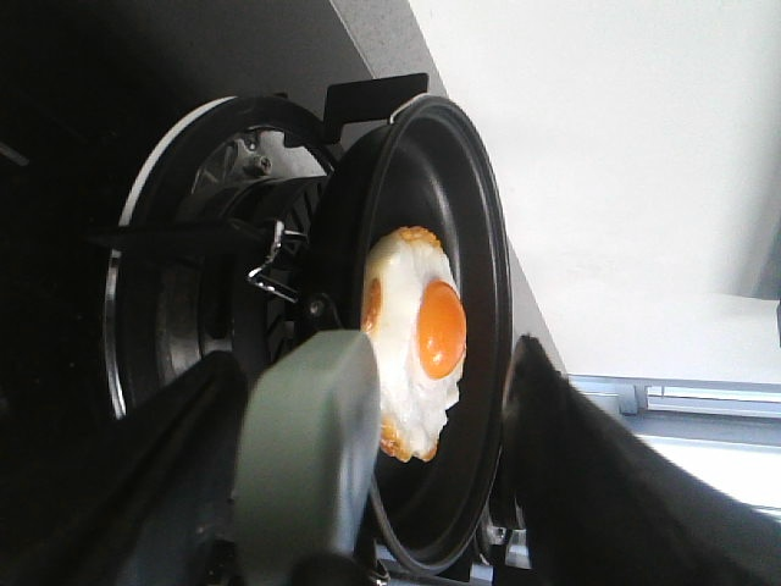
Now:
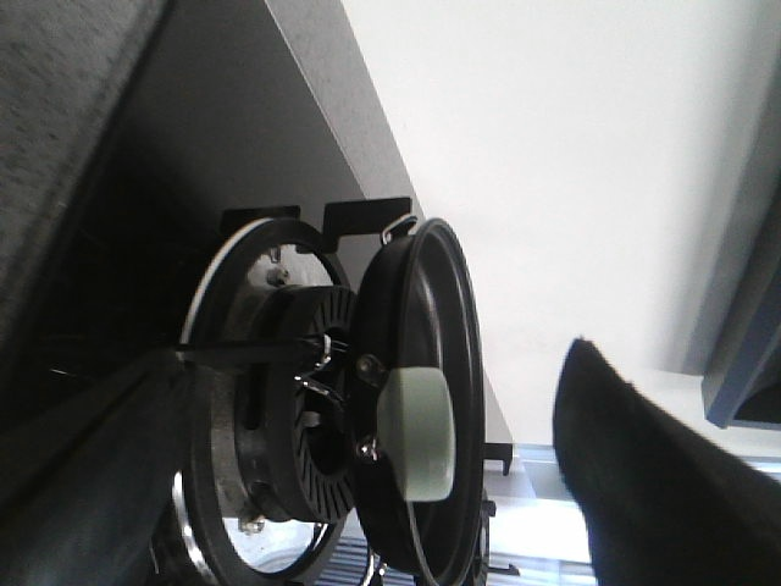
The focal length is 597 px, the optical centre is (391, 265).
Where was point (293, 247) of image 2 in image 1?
[279, 134]
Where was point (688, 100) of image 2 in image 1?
out of view
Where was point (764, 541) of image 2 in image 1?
on the gripper
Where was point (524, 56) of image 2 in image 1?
out of view
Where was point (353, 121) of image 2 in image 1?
[365, 0]
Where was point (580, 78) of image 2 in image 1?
out of view
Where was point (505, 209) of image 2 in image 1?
[551, 110]
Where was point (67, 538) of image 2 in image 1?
on the gripper
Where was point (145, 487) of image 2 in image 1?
on the gripper
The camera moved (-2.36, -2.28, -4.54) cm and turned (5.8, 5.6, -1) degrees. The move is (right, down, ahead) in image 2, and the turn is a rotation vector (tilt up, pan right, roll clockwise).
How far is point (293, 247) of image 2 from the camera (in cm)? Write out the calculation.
Same point in image 1: (279, 134)
Lens distortion: small
With the camera's turn undone = (279, 134) rotated by (-5.8, -5.6, 1) degrees = (222, 191)
Parallax in x = 222 - 293 = -71 px
Pixels from centre = 222 - 391 = -169 px
Depth = (focal length × move right - pixels from centre × move ahead) / parallax = (597 × (-2.36) - (-169) × (-4.54)) / (-71) = (-1408.92 - 767.26) / (-71) = -2176.18 / (-71) = 30.7 cm
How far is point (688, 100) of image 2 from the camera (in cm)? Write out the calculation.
Same point in image 1: out of view, so can't triangulate
Depth by eye ≈ 43.3 cm
